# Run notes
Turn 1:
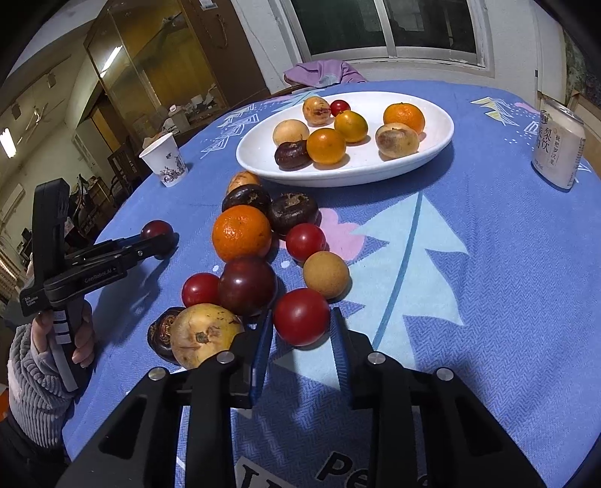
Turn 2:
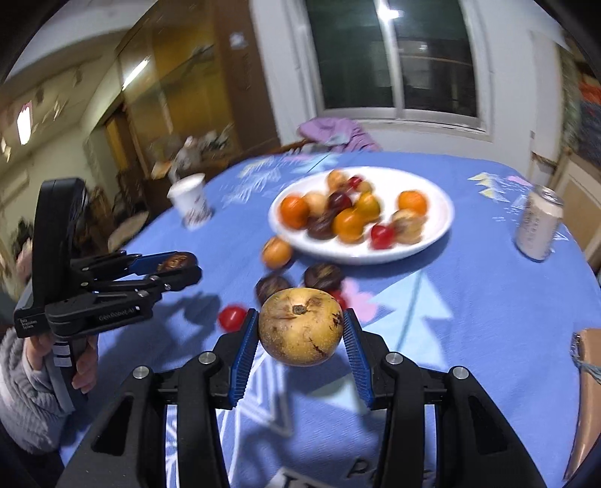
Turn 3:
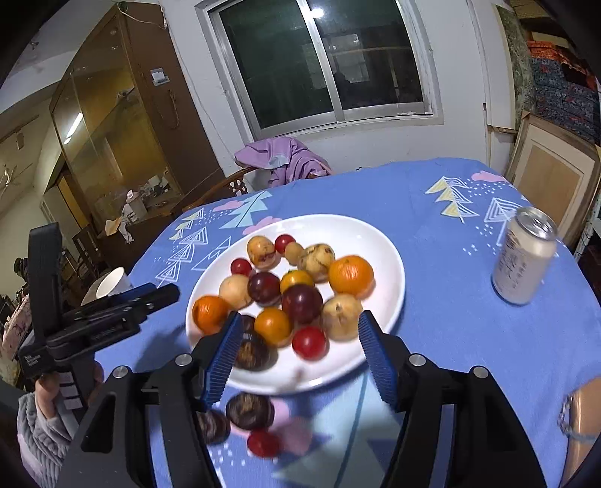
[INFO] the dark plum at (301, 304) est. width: 0.036m
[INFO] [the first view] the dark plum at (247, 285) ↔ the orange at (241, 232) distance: 0.042m
